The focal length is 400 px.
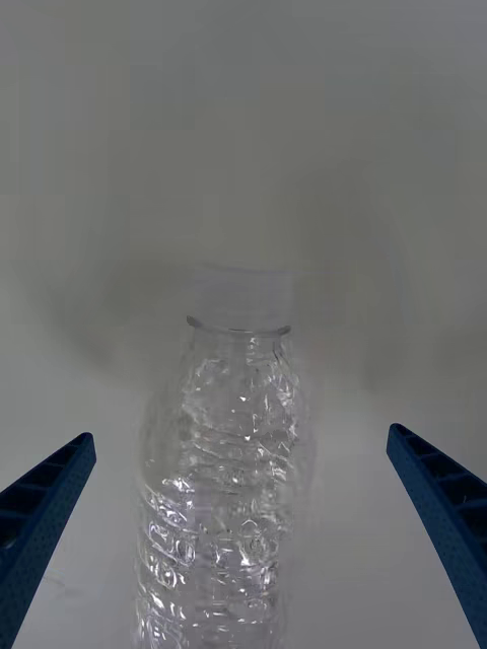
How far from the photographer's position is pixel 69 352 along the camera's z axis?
0.172 meters

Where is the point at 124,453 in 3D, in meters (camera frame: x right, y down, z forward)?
(-0.052, 0.057, 0.179)

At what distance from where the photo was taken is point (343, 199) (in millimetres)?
142

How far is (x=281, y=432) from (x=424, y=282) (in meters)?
0.081

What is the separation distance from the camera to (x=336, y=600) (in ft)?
0.593

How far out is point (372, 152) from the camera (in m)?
0.137

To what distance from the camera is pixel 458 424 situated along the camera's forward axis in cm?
15.4

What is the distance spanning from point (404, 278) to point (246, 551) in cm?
13.7

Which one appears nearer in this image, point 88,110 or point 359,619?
point 88,110

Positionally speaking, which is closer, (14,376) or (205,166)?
(205,166)

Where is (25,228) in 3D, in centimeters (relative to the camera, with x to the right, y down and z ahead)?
(-8.7, -4.1, 16.2)

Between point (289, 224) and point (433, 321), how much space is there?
2.53 inches

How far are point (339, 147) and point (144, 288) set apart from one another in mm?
89

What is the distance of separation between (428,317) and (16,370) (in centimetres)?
17.4

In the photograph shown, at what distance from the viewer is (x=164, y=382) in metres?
0.168

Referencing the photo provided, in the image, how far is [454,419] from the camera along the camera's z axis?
0.154 m

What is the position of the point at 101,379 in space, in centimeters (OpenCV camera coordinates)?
(-5.9, 2.3, 17.2)

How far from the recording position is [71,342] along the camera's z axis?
0.560 feet

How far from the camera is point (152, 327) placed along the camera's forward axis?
163mm

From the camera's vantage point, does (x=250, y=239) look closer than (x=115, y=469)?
Yes

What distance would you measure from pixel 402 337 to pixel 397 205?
0.048 m
